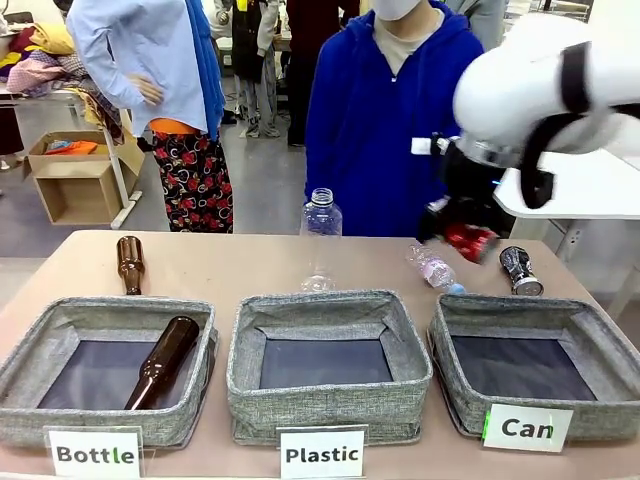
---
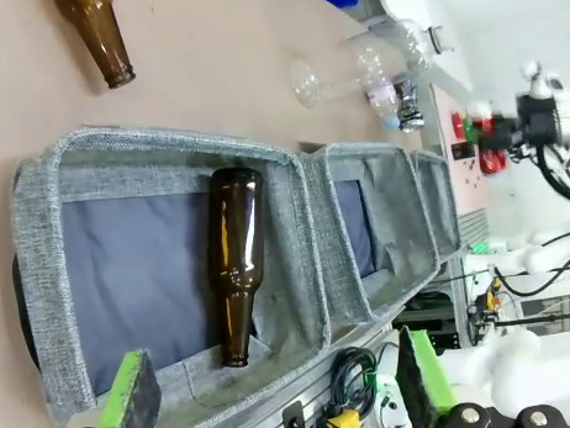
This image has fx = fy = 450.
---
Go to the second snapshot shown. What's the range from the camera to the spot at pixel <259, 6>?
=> 0.608 m
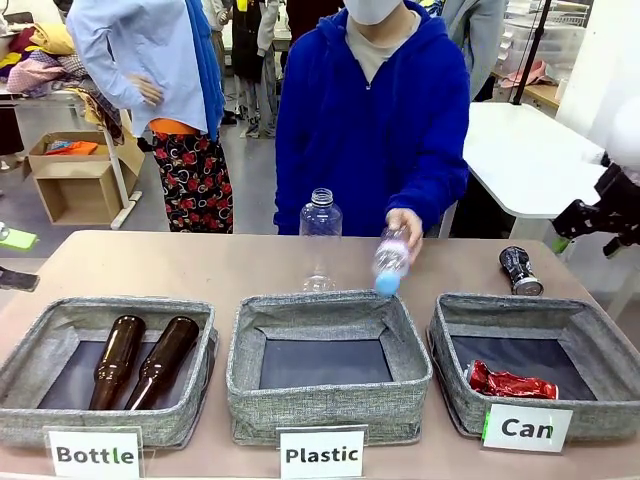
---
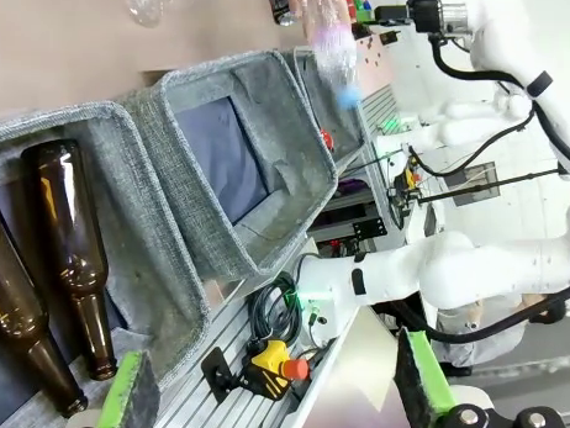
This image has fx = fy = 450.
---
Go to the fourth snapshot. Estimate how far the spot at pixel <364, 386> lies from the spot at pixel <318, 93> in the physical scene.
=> 0.712 m
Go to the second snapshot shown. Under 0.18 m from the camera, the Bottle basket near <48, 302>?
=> no
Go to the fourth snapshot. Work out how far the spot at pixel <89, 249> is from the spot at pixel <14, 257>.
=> 0.064 m
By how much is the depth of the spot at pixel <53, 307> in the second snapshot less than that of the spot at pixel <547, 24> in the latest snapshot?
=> 2.413 m
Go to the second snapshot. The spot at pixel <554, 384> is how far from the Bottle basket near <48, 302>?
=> 0.878 m
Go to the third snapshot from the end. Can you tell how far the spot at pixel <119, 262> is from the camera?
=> 0.354 m
